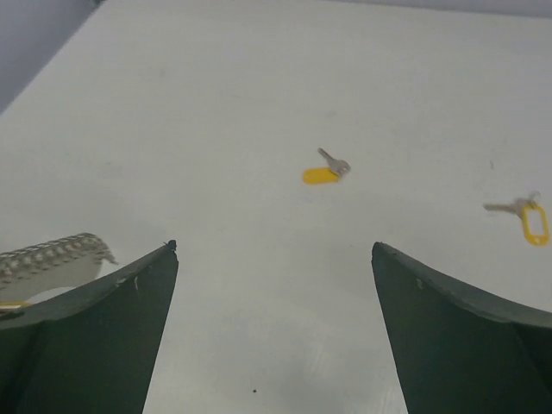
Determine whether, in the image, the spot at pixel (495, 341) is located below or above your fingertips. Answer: below
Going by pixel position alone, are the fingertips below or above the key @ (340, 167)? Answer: below
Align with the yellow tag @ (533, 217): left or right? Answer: right
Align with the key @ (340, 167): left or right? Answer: right
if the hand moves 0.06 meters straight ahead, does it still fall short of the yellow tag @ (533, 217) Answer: yes
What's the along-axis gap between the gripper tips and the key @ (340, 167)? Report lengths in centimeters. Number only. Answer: 23.9
